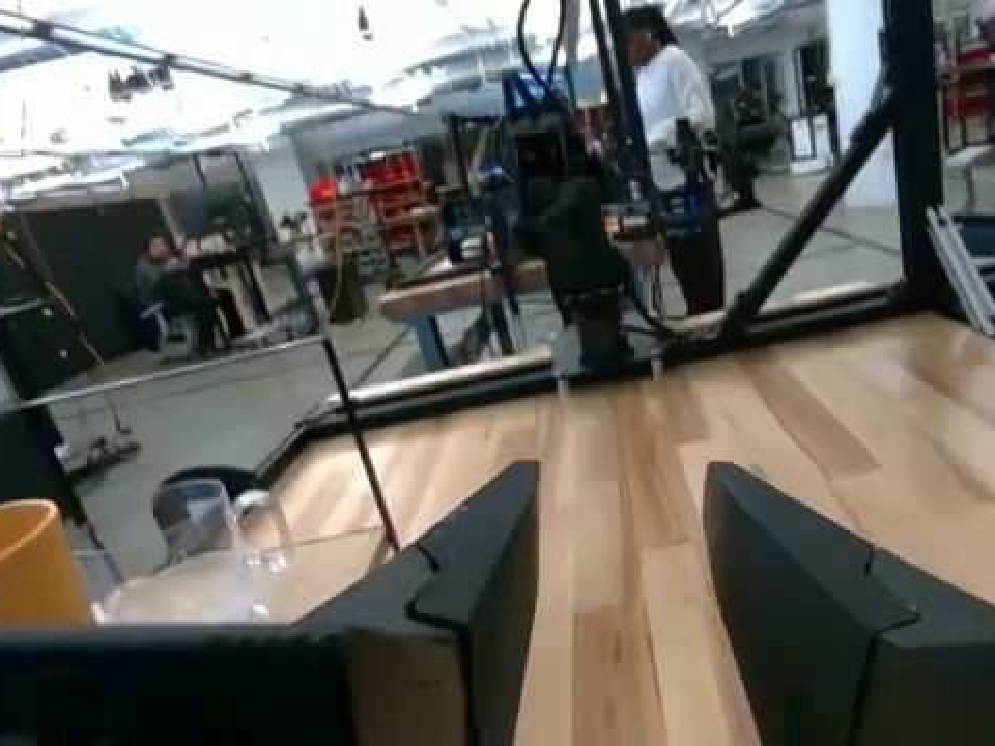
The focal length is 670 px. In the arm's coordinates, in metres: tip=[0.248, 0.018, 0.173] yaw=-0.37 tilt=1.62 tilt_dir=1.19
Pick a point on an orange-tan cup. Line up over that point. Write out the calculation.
Orange-tan cup: pixel (3, 570)
Where the gripper would land: below the image
Offset right in the image ≈ -0.211 m
Offset up in the image ≈ 0.092 m
Image right, in the arm's axes = (cos(yaw), sin(yaw)) = (cos(-0.37), sin(-0.37)) = (0.932, -0.362)
Image up, in the arm's axes = (-sin(yaw), cos(yaw)) = (0.362, 0.932)
Move = offset right * image right + offset up * image up = -0.211 * (0.932, -0.362) + 0.092 * (0.362, 0.932) = (-0.163, 0.162) m
Goal = tip + move = (0.248, 0.018) + (-0.163, 0.162) = (0.085, 0.180) m
Distance to move = sqrt((-0.163)^2 + 0.162^2) = 0.230 m
Already lined up (within 0.02 m)? 0.230 >= 0.02, so no
